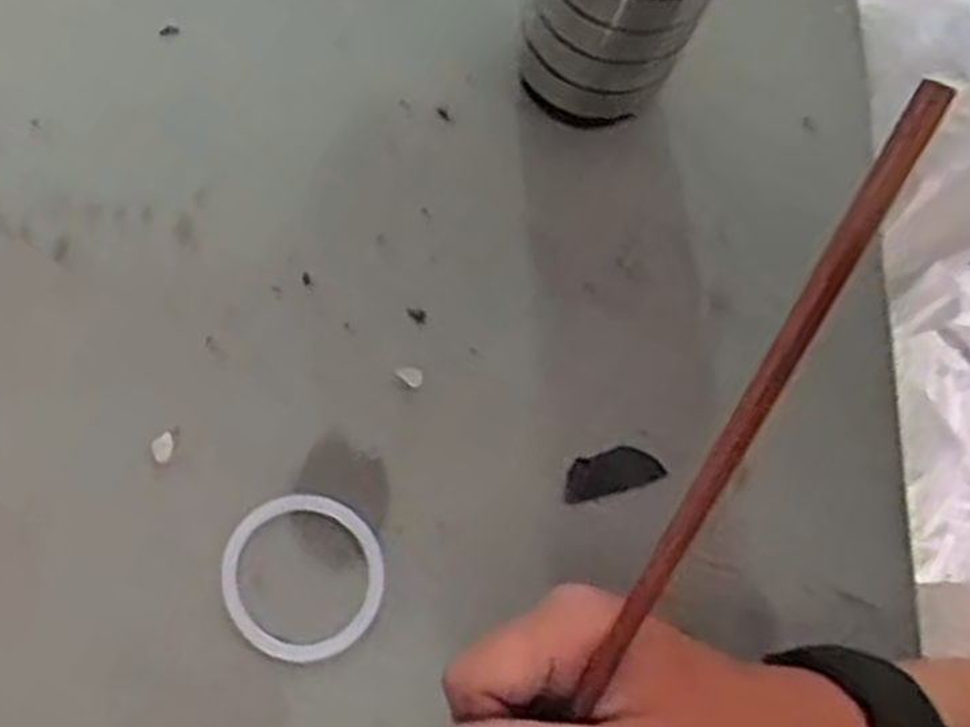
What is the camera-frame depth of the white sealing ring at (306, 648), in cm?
35.8
